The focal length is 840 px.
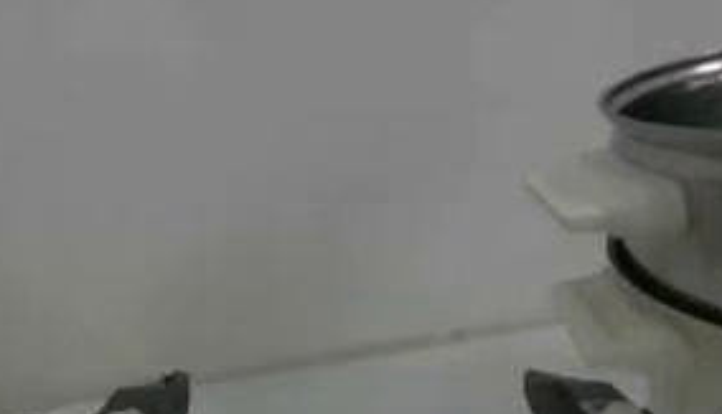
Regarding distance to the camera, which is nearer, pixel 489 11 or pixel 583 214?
pixel 583 214

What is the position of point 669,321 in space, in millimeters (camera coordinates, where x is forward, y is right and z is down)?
(338, 122, 45)

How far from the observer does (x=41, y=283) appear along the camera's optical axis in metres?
0.670

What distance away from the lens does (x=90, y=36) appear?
24.57 inches

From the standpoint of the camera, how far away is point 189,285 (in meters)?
0.679

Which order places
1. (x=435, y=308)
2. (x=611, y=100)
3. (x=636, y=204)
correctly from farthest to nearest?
(x=435, y=308)
(x=611, y=100)
(x=636, y=204)

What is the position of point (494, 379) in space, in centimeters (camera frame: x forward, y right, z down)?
(62.6, 9.8, 12.7)

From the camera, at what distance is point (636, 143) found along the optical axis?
0.342 metres

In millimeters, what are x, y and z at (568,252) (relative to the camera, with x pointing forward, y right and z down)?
(690, 167, 37)

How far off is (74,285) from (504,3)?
40.8 cm

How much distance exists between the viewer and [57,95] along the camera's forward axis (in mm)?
633

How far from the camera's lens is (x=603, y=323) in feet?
1.198

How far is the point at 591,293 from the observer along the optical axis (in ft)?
1.281

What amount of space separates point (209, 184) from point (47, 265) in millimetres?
150

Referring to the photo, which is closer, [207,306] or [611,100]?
[611,100]

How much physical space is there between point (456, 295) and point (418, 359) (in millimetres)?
61

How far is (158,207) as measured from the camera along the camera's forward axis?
26.02 inches

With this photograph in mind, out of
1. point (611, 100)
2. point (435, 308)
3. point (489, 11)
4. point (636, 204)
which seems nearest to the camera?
point (636, 204)

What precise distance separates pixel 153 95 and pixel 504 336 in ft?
1.120

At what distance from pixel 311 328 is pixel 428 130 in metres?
0.189

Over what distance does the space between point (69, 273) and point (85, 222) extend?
0.149 feet

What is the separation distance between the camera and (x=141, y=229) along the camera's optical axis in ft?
2.181

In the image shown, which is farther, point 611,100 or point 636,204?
point 611,100
